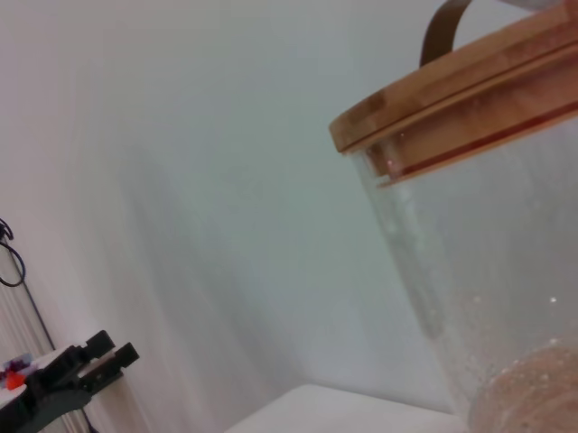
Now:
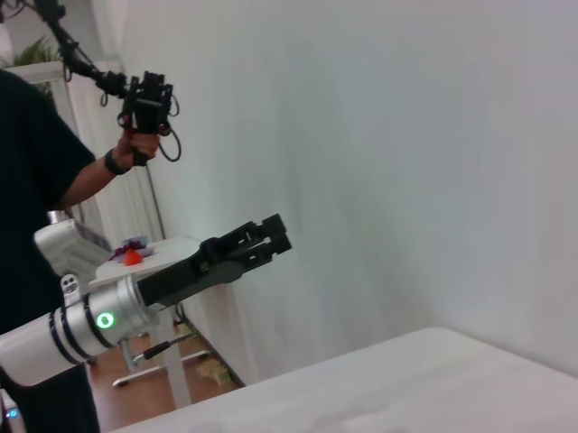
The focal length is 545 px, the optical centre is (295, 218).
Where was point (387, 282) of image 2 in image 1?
[258, 350]
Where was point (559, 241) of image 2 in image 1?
[370, 284]
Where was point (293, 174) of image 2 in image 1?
[156, 262]
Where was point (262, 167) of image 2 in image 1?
[128, 260]
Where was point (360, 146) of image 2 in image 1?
[205, 227]
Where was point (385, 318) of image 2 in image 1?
[264, 385]
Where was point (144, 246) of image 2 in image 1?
[27, 365]
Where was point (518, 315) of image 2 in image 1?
[361, 356]
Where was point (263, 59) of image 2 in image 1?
[105, 159]
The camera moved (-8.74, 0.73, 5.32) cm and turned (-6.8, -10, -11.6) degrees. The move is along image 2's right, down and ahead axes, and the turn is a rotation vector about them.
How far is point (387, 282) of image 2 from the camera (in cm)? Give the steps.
Match in image 1: (258, 350)
Lens distortion: small
Without the rotation = (258, 350) rotated by (6.8, 10, 11.6) degrees = (334, 283)
Disparity in x = 334 - 387 = -53 px
Pixels from centre = 334 - 295 = 39 px
Depth = (focal length * move right - pixels from centre * move ahead) / disparity = (545 * (-8.74) - 39 * 5.32) / (-53) = (-4763.3 - 207.48) / (-53) = -4970.78 / (-53) = 93.8 cm
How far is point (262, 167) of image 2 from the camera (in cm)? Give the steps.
Match in image 1: (128, 260)
Lens distortion: small
Without the rotation = (128, 260) rotated by (6.8, 10, 11.6) degrees = (229, 171)
Disparity in x = 229 - 262 = -33 px
Pixels from centre = 229 - 295 = -66 px
Depth = (focal length * move right - pixels from centre * move ahead) / disparity = (545 * (-8.74) - (-66) * 5.32) / (-33) = (-4763.3 - (-351.12)) / (-33) = -4412.18 / (-33) = 133.7 cm
